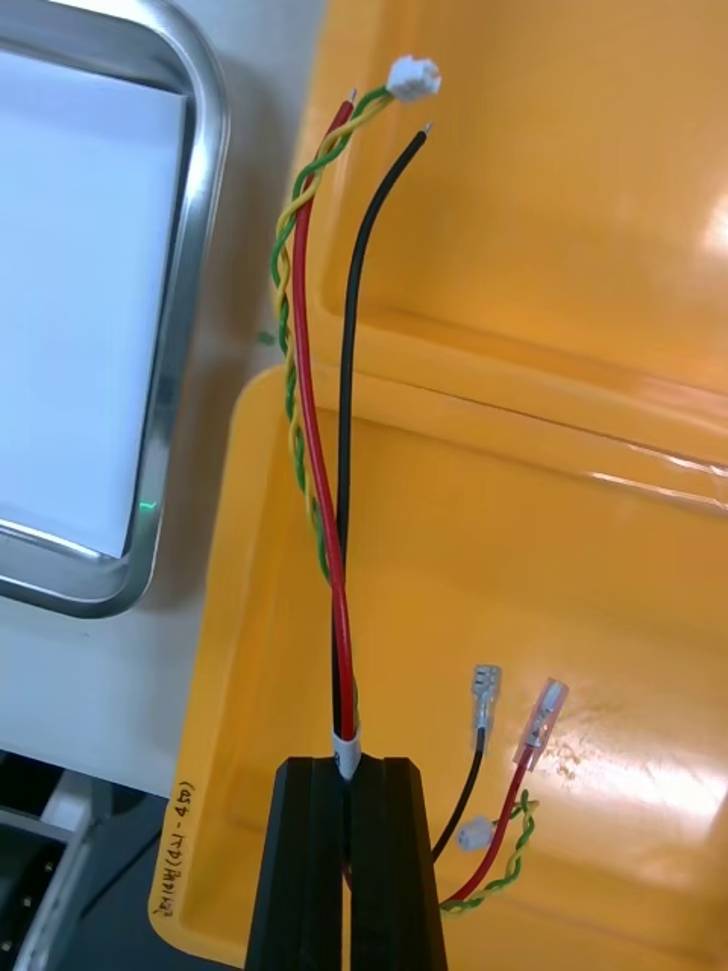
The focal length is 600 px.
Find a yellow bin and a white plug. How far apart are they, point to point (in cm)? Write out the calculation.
Yellow bin: at (542, 380), depth ≈ 19.6 cm
White plug: at (478, 835), depth ≈ 33.3 cm
Offset across the image ≈ 23.1 cm
Depth offset = 33.3 - 19.6 = 13.7 cm
Total distance = √(offset across the image² + depth offset²) = √(23.1² + 13.7²) = 26.9 cm
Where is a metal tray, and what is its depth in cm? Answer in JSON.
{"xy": [140, 41], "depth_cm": 22.0}
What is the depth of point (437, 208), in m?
0.242
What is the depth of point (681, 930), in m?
0.340
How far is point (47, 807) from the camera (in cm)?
60.8
